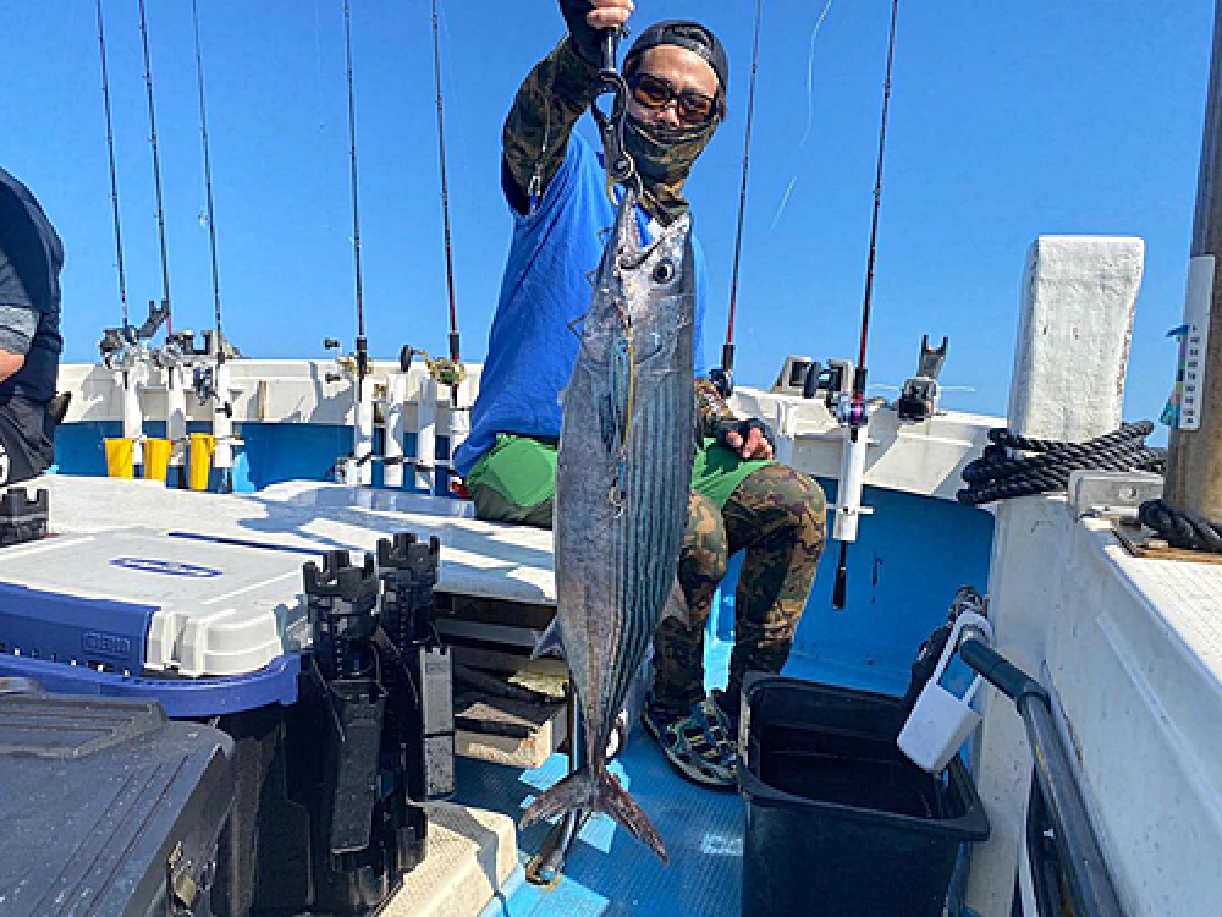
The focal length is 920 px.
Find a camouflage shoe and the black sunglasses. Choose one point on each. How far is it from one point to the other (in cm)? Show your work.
Camouflage shoe: pixel (697, 742), depth ≈ 154.6 cm
Black sunglasses: pixel (665, 94), depth ≈ 144.8 cm
Offset across the image ≈ 105.4 cm
Depth offset = 154.6 - 144.8 = 9.8 cm
Straight-line distance = √(offset across the image² + depth offset²) = √(105.4² + 9.8²) = 105.9 cm
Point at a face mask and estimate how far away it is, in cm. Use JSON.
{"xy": [665, 150], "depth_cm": 151.2}
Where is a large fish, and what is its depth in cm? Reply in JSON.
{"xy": [621, 492], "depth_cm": 105.8}
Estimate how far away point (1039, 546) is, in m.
1.153
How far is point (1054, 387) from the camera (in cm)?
115.5
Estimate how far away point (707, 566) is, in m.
1.509
